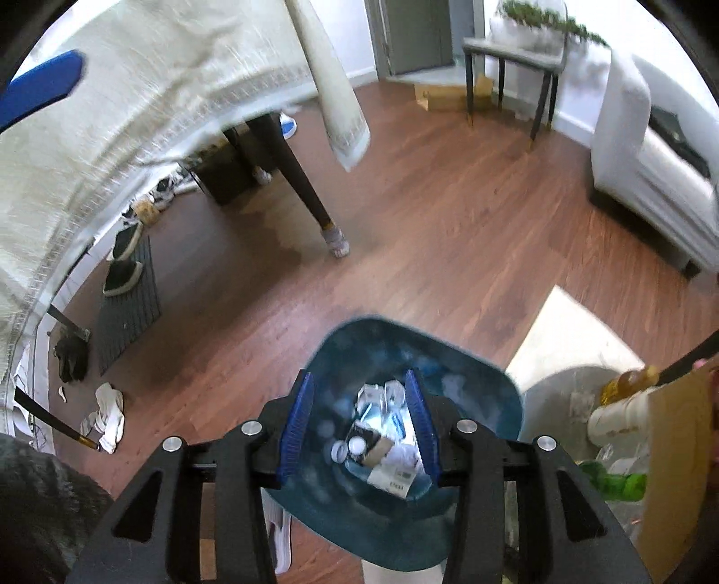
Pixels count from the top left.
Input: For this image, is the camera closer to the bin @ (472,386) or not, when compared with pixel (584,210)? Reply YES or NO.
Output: YES
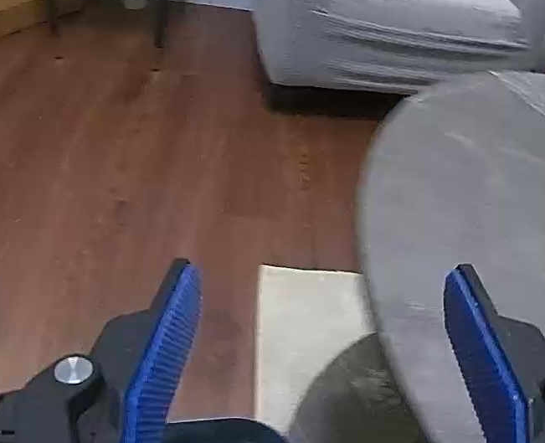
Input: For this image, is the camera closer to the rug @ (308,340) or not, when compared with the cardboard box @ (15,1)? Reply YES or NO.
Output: YES
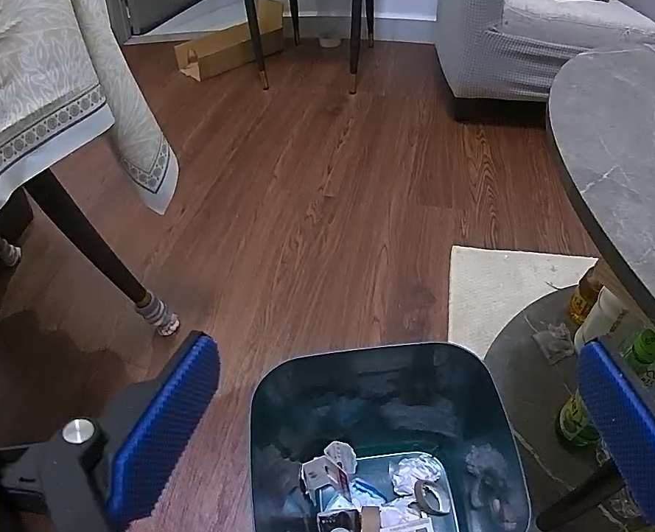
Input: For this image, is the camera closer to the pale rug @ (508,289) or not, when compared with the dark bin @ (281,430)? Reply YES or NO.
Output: NO
